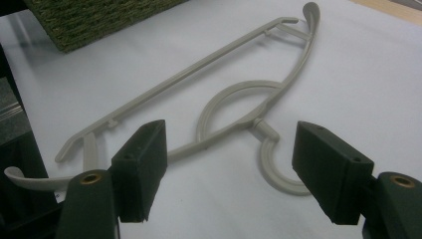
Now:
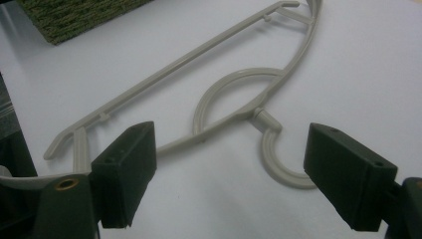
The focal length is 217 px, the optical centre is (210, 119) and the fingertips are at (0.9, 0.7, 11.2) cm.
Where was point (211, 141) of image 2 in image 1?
[213, 149]
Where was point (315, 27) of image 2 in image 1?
[312, 43]
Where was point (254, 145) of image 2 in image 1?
[253, 154]
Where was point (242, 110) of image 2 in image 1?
[243, 119]
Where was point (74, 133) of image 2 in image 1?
[84, 138]
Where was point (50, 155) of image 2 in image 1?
[61, 158]
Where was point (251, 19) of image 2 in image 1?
[253, 33]
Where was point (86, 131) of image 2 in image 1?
[95, 137]
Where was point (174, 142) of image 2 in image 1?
[178, 149]
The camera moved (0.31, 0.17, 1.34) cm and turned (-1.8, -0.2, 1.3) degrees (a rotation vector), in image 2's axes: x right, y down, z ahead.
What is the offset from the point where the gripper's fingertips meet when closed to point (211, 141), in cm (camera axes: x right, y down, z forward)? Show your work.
Same point in image 1: (213, 149)
Lens distortion: small
With the camera's turn undone = (213, 149) rotated by (1.8, 0.2, -1.3) degrees = (214, 142)
Shift in x = 214 - 211 = 3 px, too small to triangulate
Depth by eye ~ 20.1 cm
Right of the camera = (x - centre x) * depth / focal length = (211 - 210) * 20.1 / 217 = 0.1 cm
Down from the camera = (y - centre y) * depth / focal length = (141 - 119) * 20.1 / 217 = 2.0 cm
From the fingertips = (right, down, depth) - fingertips = (0.1, 2.0, 20.1) - (0.9, 0.7, 11.2) = (-0.8, 1.3, 8.9) cm
Would closing now pinch that exact spot? no
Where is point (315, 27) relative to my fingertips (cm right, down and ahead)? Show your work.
Same point in image 1: (312, 43)
Lens distortion: small
With the camera's turn undone = (312, 43) rotated by (1.8, 0.2, -1.3) degrees = (312, 33)
Shift in y = 33 - 27 = 6 px, too small to triangulate
Depth by eye ~ 27.1 cm
Right of the camera = (x - centre x) * depth / focal length = (315 - 210) * 27.1 / 217 = 13.1 cm
Down from the camera = (y - centre y) * depth / focal length = (27 - 119) * 27.1 / 217 = -11.5 cm
From the fingertips = (right, down, depth) - fingertips = (13.1, -11.5, 27.1) - (0.9, 0.7, 11.2) = (12.2, -12.2, 15.9) cm
Would closing now pinch that exact spot? no
